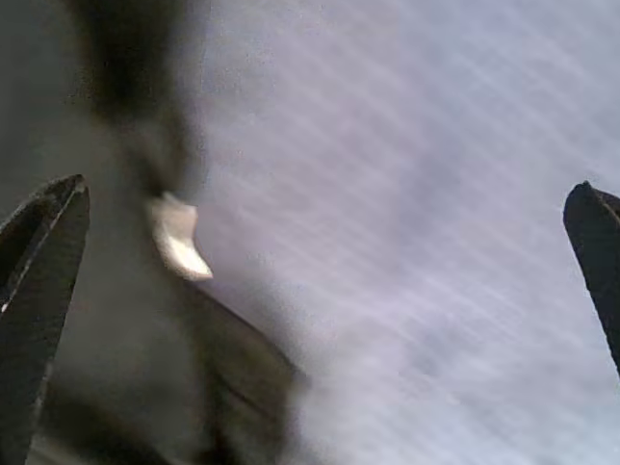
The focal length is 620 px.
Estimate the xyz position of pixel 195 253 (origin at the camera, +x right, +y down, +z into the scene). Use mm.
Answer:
(-35, 6, 189)

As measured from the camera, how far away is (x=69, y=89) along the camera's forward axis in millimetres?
167

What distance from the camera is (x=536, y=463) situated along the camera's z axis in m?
0.222

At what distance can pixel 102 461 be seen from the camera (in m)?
0.215

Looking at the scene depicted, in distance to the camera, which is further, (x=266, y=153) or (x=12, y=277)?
(x=266, y=153)

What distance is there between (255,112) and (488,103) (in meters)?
0.063

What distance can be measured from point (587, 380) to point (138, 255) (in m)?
0.150

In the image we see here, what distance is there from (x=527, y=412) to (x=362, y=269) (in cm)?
7.8

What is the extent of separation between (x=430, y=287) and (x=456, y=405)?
1.83 inches

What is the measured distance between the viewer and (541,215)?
7.20 inches

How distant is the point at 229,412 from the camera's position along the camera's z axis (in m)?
0.209

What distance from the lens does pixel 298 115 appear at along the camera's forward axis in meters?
0.171

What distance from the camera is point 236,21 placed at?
0.526 ft

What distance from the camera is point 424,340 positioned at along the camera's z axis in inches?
7.94

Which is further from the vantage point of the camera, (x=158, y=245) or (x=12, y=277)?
(x=158, y=245)

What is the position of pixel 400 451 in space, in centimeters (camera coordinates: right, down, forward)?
(3.1, 7.5, 22.0)

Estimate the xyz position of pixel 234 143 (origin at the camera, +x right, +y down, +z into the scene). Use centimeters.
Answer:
(-2.2, -2.5, 17.5)

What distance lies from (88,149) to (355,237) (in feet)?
0.270

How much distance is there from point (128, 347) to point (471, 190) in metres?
0.117

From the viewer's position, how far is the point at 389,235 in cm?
18.6

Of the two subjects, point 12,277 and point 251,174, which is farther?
point 251,174
